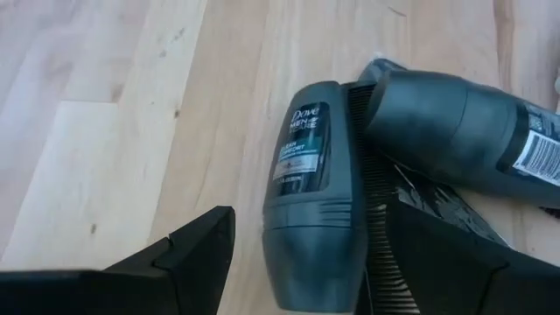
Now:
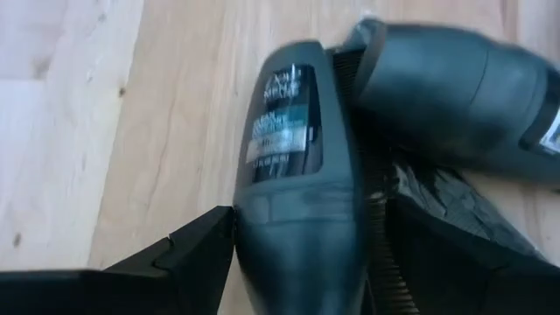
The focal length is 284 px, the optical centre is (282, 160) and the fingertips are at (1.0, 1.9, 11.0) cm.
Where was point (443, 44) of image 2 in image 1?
[433, 86]
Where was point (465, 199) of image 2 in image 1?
[458, 211]
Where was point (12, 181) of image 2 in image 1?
[89, 183]
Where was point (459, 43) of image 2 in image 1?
[447, 85]
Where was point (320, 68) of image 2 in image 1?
[334, 106]
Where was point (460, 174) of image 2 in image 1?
[455, 190]
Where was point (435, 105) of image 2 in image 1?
[426, 135]
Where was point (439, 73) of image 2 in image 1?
[429, 110]
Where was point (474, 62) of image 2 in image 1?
[456, 101]
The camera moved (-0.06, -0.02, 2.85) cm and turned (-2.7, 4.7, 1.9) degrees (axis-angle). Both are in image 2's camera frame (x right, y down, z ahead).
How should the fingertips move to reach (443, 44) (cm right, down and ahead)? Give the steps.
Same point in image 1: (433, 86)
Lens distortion: small
Corrected for the turn = (433, 86) rotated by (2.7, -4.7, -1.9) degrees = (403, 70)
Shift in x = 403 - 443 = -40 px
Pixels from centre = 403 - 282 = 121 px
Depth = (focal length * move right - pixels from centre * move ahead) / shift = (284 * (-0.06) - 121 * 2.85) / (-40) = (-17.04 - 344.85) / (-40) = -361.89 / (-40) = 9.0 cm
Right of the camera = (x - centre x) * depth / focal length = (443 - 282) * 9.0 / 284 = 5.1 cm
Down from the camera = (y - centre y) * depth / focal length = (44 - 160) * 9.0 / 284 = -3.7 cm
Offset = (right, down, depth) - fingertips = (5.1, -3.7, 9.0) - (1.0, 1.9, 11.0) = (4.1, -5.6, -2.0) cm
Between the fingers? no
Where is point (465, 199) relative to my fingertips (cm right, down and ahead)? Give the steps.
Same point in image 1: (458, 211)
Lens distortion: small
Corrected for the turn = (458, 211) rotated by (2.7, -4.7, -1.9) degrees = (427, 190)
Shift in x = 427 - 465 = -38 px
Pixels from centre = 427 - 282 = 145 px
Depth = (focal length * move right - pixels from centre * move ahead) / shift = (284 * (-0.06) - 145 * 2.85) / (-38) = (-17.04 - 413.25) / (-38) = -430.29 / (-38) = 11.3 cm
Right of the camera = (x - centre x) * depth / focal length = (465 - 282) * 11.3 / 284 = 7.3 cm
Down from the camera = (y - centre y) * depth / focal length = (199 - 160) * 11.3 / 284 = 1.6 cm
Offset = (right, down, depth) - fingertips = (7.3, 1.6, 11.3) - (1.0, 1.9, 11.0) = (6.3, -0.3, 0.3) cm
Between the fingers? no
